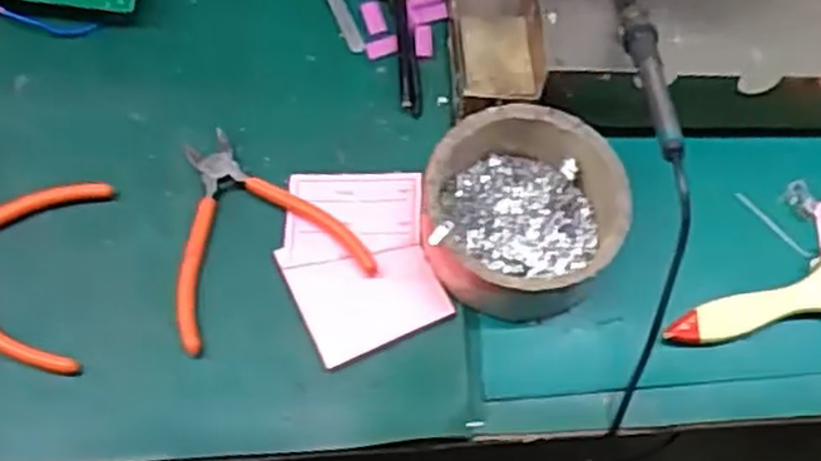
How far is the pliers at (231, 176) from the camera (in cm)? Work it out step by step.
Opposite edges: (195, 153), (195, 358)
Real size across the line of sight ≈ 13.0 cm
Size in the image = 358 - 153 = 205 px
Focal length ≈ 870 px
Distance from the camera = focal length · real size / size in the image = 870 · 13.0 / 205 = 55.2 cm
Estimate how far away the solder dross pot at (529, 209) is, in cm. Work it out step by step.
Opposite edges: (526, 103), (526, 323)
Real size across the line of sight ≈ 13.8 cm
Size in the image = 323 - 103 = 220 px
Distance from the camera = focal length · real size / size in the image = 870 · 13.8 / 220 = 54.6 cm
